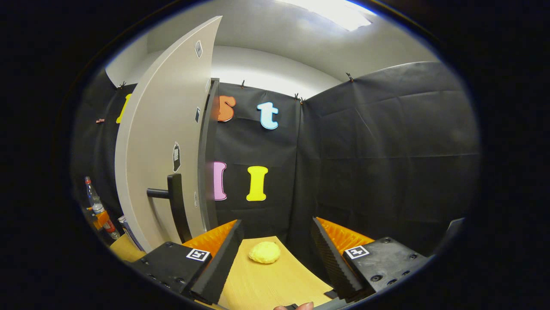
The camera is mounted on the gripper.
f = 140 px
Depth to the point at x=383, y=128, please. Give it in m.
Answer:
0.463 m
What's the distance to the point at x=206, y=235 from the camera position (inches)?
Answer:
3.7 in
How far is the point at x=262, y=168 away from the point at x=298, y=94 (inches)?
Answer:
33.0 in
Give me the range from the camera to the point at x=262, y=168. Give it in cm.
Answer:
94.9 cm
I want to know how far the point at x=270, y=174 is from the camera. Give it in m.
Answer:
0.971 m
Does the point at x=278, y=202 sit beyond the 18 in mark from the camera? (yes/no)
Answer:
yes
